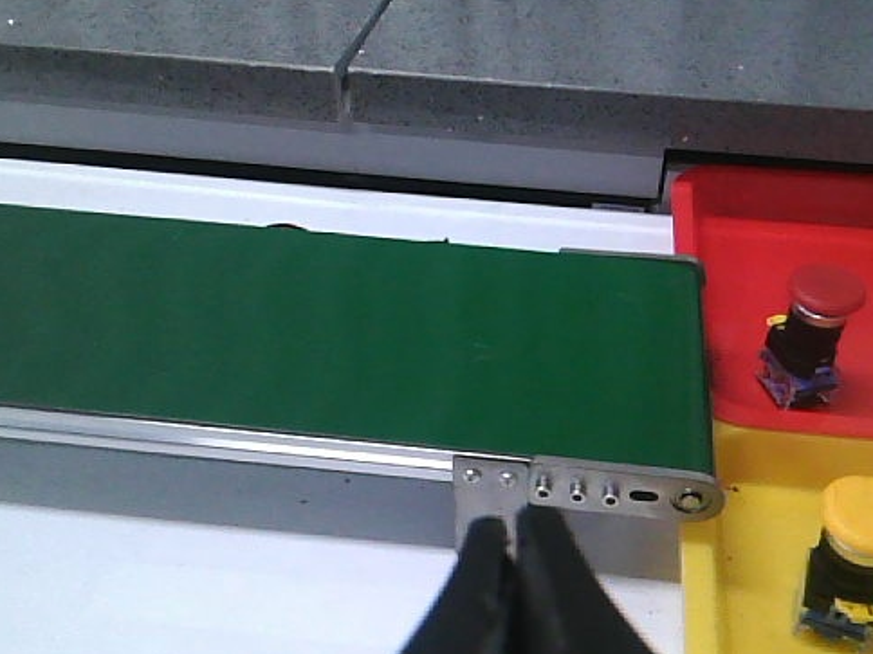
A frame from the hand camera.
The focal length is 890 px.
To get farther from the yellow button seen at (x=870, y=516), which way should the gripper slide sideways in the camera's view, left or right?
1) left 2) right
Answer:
1
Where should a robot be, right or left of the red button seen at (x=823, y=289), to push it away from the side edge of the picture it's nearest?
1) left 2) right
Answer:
2
